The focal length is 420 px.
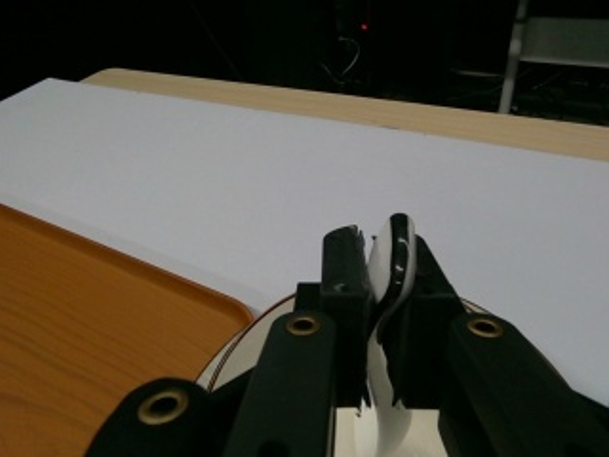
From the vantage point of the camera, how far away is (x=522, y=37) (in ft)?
4.613

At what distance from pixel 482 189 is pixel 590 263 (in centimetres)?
9.6

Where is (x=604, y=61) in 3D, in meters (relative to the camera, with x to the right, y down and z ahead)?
(1.068, -0.594, 1.402)

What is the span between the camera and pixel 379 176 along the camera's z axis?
0.354 meters

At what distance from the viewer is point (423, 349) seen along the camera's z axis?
3.03 inches

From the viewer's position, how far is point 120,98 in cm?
56.8

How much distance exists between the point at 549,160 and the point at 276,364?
0.352 m

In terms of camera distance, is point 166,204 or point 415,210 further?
point 166,204

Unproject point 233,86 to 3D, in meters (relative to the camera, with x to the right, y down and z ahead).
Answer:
(-0.099, -0.199, 0.587)

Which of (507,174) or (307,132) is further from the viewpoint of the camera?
(307,132)

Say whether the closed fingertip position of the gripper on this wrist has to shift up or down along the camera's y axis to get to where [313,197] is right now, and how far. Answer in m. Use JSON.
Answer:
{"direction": "up", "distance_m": 0.033}

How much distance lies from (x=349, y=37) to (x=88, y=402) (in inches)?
66.84

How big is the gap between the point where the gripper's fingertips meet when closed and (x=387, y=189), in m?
0.237

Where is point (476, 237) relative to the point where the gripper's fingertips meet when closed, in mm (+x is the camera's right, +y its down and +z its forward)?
(107, 0, 174)

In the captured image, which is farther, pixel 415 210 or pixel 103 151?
pixel 103 151

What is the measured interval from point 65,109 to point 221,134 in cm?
26.3

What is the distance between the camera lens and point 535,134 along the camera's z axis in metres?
0.401

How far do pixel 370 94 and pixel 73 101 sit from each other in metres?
1.389

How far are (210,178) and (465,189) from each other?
0.227 meters

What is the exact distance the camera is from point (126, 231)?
0.351 metres

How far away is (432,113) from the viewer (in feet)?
1.501

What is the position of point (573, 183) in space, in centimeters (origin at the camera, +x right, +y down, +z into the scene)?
(21.0, -3.5, 30.9)

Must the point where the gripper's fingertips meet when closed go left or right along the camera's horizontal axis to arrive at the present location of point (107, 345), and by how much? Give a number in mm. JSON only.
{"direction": "left", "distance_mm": 138}

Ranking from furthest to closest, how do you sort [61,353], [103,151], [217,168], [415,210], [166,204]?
1. [103,151]
2. [217,168]
3. [166,204]
4. [415,210]
5. [61,353]

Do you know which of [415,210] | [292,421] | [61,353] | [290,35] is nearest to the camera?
[292,421]

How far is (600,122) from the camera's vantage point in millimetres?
1575

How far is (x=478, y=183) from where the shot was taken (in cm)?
32.7
